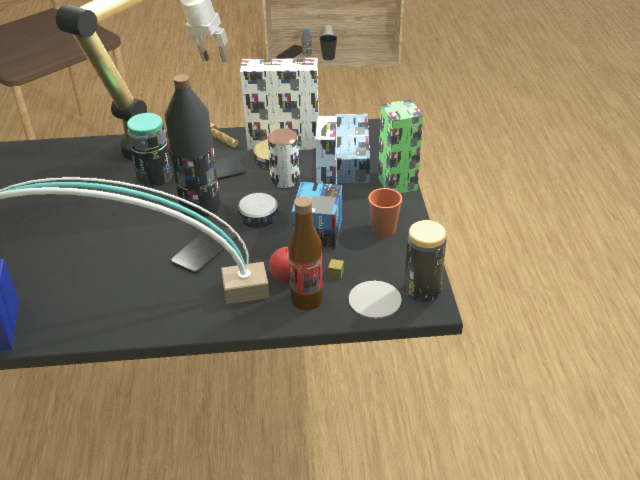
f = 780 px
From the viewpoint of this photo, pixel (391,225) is 1.6 m away.
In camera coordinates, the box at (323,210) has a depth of 1.5 m.
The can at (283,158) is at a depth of 1.7 m.
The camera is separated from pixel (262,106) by 1.8 m.
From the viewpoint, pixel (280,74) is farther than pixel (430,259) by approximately 0.4 m.
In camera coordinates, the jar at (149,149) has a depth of 1.7 m.
